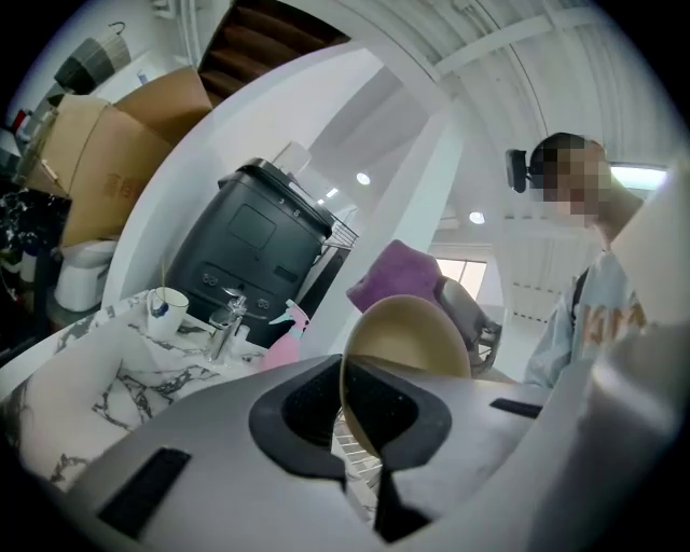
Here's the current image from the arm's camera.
the bowl at 415,339 range from camera (cm): 13.5
measured depth of point 403,349 (cm): 13.4
larger camera distance point 355,249 or point 318,207: point 355,249
